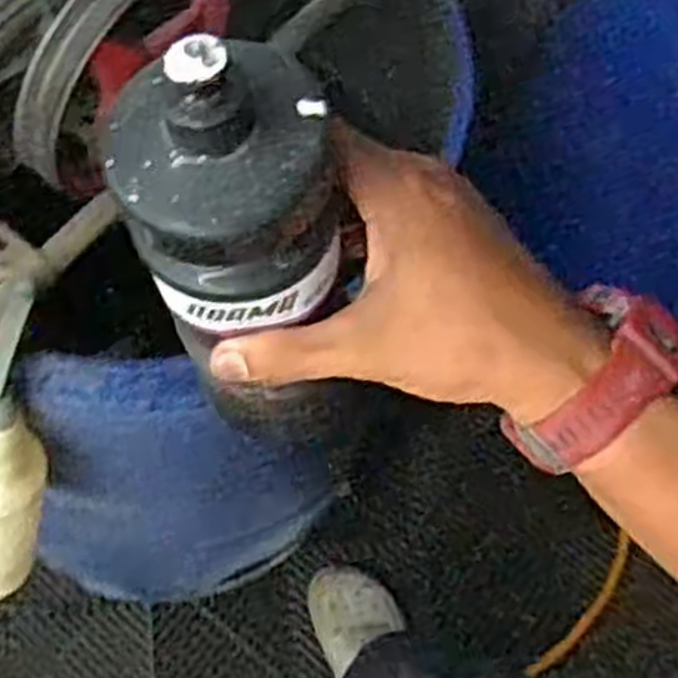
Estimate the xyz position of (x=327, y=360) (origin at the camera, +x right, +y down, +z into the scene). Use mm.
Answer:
(-5, 8, 413)

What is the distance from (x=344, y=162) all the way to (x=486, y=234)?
62 mm

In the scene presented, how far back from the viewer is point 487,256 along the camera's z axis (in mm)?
405

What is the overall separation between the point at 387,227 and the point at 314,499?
3.733 ft

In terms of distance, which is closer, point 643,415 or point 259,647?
point 643,415

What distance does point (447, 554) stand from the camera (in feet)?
4.900

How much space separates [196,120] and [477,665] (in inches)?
50.15

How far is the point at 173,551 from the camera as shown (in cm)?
148.9

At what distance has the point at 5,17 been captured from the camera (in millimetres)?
631

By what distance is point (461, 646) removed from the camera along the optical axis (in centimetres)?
148.0

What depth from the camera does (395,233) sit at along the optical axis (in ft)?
1.330

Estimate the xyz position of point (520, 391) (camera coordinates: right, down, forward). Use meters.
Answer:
(0.067, 0.019, 0.403)

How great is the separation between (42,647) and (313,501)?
0.430m

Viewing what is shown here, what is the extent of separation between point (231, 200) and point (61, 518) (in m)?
1.189

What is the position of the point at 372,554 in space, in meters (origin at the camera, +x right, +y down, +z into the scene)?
(0.041, 0.299, 1.504)

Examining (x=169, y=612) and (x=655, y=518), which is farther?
(x=169, y=612)

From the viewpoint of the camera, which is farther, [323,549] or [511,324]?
[323,549]

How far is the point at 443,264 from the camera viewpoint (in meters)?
0.400

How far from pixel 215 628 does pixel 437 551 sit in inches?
13.00

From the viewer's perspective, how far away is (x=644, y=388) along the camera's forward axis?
1.347ft

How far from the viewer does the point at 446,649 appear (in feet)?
4.849
